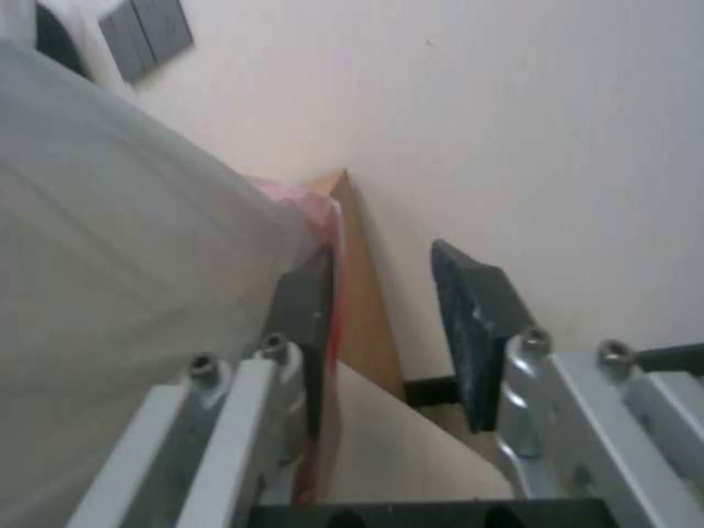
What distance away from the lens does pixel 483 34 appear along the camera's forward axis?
20.00 inches

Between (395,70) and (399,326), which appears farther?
(399,326)

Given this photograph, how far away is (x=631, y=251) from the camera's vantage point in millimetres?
566

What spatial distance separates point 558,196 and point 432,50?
26.4 centimetres

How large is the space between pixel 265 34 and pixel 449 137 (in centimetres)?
32.7

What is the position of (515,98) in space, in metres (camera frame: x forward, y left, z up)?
(0.528, -0.242, 0.186)

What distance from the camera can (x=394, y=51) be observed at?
0.55m

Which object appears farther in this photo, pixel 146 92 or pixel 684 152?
pixel 146 92

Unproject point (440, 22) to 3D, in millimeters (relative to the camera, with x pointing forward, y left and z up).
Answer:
(516, -127, 265)

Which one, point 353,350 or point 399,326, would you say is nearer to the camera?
point 353,350

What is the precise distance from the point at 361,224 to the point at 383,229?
0.04 meters

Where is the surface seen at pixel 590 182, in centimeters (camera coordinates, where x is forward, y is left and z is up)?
(54.3, -36.5, 9.5)

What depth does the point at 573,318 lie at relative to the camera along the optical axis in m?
0.63

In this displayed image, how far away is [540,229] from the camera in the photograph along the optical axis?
0.59m

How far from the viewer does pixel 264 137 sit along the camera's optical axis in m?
0.65

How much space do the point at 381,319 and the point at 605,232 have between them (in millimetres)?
390

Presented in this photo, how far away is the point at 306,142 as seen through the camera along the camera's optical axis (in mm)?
634

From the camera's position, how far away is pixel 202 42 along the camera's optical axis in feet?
2.02

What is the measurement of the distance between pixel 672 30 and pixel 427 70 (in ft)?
1.02

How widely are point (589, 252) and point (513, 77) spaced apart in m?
0.25

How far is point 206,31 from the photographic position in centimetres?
60.5
